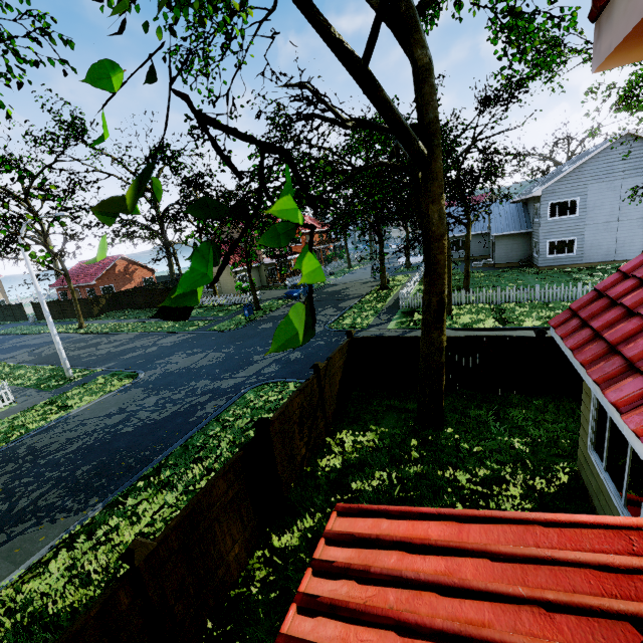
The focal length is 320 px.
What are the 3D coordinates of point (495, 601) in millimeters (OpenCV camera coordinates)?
(856, 1374, 1579)

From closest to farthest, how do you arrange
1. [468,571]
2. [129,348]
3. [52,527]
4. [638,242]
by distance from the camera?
1. [468,571]
2. [52,527]
3. [129,348]
4. [638,242]

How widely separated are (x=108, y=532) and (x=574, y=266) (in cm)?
3313

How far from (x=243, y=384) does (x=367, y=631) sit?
1300 centimetres

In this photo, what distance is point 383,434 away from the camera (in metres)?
9.18

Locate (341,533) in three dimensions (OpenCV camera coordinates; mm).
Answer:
(137, 1486, 2248)

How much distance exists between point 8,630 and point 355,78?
1148 centimetres

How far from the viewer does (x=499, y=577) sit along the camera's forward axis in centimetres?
167

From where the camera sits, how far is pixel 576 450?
23.5 feet

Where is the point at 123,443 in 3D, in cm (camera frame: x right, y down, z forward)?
(-666, 410, 1080)

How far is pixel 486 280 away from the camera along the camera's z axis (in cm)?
2653

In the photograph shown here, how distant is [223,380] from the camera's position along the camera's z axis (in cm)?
1481

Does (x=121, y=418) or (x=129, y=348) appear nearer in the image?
(x=121, y=418)

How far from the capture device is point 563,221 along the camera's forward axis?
84.3 feet

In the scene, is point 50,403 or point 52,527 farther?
point 50,403

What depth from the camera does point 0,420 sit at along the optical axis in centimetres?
1375

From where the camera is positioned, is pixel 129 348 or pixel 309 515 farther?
pixel 129 348

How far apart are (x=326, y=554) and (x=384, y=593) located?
1.61 ft

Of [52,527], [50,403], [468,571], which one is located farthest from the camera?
[50,403]

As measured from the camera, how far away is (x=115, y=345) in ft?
79.8

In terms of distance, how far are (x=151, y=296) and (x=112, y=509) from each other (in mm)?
33807

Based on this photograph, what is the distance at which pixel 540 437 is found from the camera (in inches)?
305

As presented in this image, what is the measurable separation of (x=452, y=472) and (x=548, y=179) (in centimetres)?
3174
